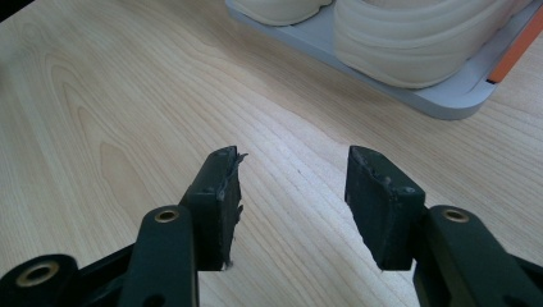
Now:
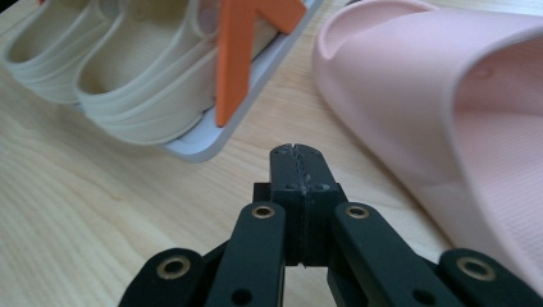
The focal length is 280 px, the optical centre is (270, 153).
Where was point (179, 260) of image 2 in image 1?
on the gripper
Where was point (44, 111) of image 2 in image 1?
[224, 30]
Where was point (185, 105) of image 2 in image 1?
[468, 46]
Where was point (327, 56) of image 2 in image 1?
out of view
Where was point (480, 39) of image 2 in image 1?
out of view
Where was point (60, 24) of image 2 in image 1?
out of view
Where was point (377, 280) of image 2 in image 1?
on the gripper
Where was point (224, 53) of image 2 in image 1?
out of view
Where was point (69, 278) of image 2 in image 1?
[293, 216]
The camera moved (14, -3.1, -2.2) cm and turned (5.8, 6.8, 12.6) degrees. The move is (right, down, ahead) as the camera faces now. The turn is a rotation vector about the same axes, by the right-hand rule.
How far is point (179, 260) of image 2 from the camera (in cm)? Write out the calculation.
In image 1: it moves with the camera, so can't triangulate
Depth ≈ 5.9 cm
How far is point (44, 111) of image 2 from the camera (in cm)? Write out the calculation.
In image 1: (224, 30)
Lens distortion: small
With the camera's turn undone = (224, 30) rotated by (-5.8, -6.8, -12.6) degrees = (169, 75)
Parallax in x = 169 − 44 = 125 px
Pixels from centre = 169 − 270 = -101 px
Depth = (focal length × move right − pixels from centre × move ahead) / parallax = (280 × 14 − (-101) × (-2.2)) / 125 = (3920 − 222.2) / 125 = 3697.8 / 125 = 29.6 cm
